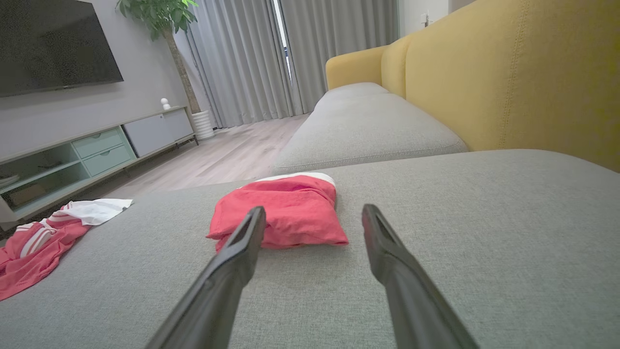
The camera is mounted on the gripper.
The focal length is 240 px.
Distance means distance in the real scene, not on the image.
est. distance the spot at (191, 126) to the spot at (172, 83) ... 2.4 ft
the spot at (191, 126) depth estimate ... 9.7 ft
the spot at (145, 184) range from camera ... 6.5 ft
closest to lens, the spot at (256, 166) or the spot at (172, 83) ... the spot at (256, 166)
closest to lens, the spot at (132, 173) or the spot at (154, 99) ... the spot at (132, 173)
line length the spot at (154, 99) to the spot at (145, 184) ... 4.8 ft
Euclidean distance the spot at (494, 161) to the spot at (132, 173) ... 9.7 ft
